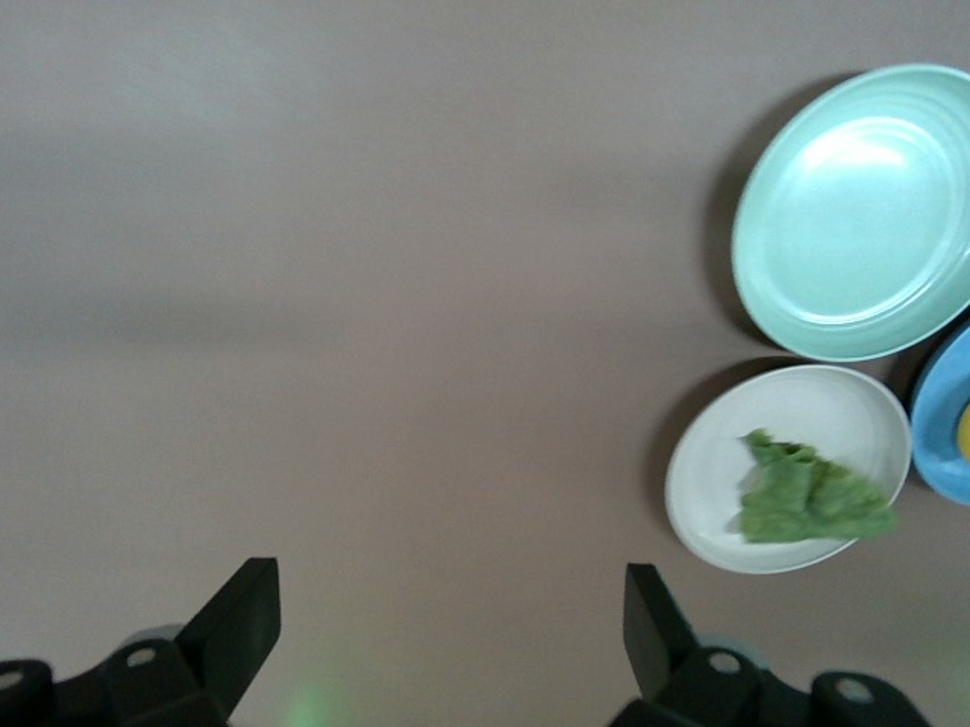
Input: How far does the hand have to reach forward to get level with the mint-green plate at x=851, y=253 in inches? Reply in plain English.
Output: 10.7 inches more.
Input: vertical gripper-frame offset to the mint-green plate at x=851, y=253 in inches? Reply in plain English.
Output: Nudge it 4.9 inches up.
Input: Please say if the mint-green plate at x=851, y=253 is on the left or right of the tool. Reply in plain English.
Output: From what I can see, right.
